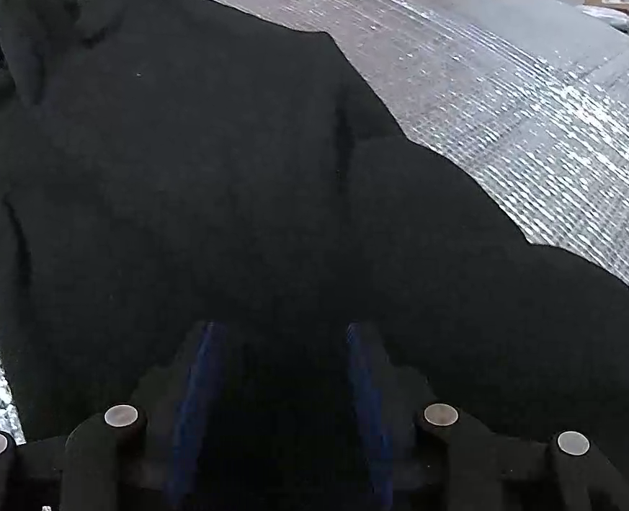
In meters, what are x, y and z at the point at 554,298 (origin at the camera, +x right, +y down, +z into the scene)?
(0.095, 0.018, 0.157)

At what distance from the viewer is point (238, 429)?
0.442 ft

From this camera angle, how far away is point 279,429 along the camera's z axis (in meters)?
0.14

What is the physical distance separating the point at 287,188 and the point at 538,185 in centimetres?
14.3

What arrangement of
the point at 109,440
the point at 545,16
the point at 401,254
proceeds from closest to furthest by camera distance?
the point at 109,440 → the point at 401,254 → the point at 545,16

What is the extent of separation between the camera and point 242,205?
0.19 meters

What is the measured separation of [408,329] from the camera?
0.16m

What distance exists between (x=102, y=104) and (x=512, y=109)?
0.878ft

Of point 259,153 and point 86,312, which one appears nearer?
point 86,312

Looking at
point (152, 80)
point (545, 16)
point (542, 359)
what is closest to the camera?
point (542, 359)

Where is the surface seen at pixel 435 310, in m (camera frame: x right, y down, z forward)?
(0.044, 0.021, 0.159)

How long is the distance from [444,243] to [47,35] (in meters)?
0.30

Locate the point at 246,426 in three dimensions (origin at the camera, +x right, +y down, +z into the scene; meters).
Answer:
(-0.021, 0.056, 0.136)

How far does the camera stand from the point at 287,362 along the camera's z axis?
0.490 ft

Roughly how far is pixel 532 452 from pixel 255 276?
0.12 metres

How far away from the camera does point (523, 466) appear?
0.232 ft

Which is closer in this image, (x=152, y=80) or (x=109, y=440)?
(x=109, y=440)

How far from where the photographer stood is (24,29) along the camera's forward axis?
23.9 centimetres

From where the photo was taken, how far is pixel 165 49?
25.5 cm

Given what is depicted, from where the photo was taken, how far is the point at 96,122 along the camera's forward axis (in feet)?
0.71

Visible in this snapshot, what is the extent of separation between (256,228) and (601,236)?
0.18 m

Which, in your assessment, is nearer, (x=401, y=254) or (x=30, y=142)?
(x=401, y=254)

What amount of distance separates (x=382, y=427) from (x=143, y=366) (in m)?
0.10
